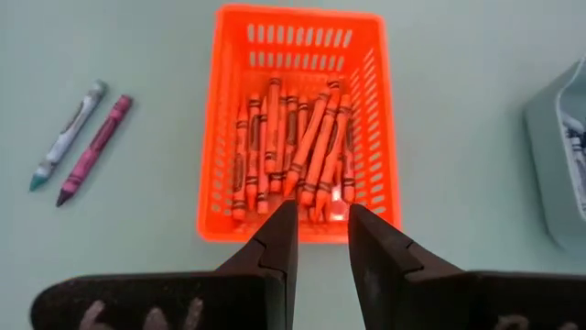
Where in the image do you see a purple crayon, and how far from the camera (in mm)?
(95,150), 215 mm

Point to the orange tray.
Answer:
[217,137]

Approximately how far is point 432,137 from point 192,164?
193 mm

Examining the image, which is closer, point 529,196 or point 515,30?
point 529,196

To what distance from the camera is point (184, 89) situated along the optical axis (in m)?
0.238

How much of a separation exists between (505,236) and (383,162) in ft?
0.427

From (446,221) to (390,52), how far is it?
15.0 cm

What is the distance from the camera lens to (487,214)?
0.761 ft

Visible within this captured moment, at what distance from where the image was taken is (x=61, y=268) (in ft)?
0.652

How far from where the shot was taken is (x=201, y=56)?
246 millimetres

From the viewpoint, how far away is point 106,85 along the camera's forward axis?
23.1cm

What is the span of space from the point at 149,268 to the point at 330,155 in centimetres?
14.9

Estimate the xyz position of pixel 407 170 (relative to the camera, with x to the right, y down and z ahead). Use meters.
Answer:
(0.088, 0.003, 0.236)

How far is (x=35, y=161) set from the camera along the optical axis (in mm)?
214

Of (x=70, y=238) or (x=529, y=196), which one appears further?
(x=529, y=196)

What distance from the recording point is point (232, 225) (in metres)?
0.204

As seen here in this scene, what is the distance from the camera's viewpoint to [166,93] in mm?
235

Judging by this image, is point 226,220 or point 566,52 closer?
point 226,220

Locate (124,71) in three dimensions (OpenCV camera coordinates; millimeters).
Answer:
(-140, -77, 237)
